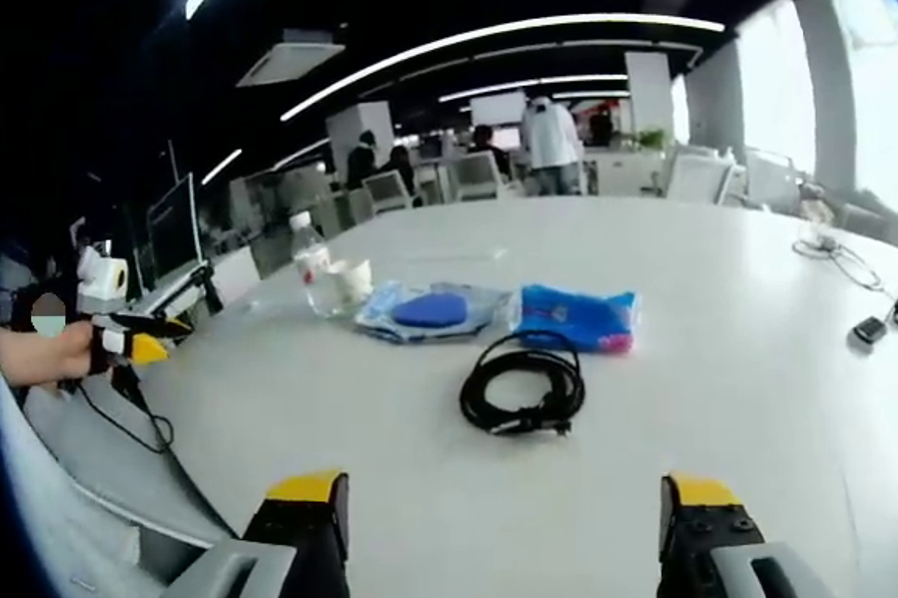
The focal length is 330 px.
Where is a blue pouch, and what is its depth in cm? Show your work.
Location: (598, 323)
Edges: (519, 315), (634, 323)
Span in the image = sqrt((634 - 519)**2 + (323 - 315)**2) = 115 px
True span ~ 13.1 cm
Distance from the camera = focal length * true span / span in the image = 330 * 13.1 / 115 = 37.6 cm
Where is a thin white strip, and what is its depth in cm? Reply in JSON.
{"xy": [383, 63], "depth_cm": 314.7}
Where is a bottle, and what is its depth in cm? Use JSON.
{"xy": [312, 256], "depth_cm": 44.7}
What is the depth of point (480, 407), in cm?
28.0
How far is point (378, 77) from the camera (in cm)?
389.1
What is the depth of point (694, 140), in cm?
410.8
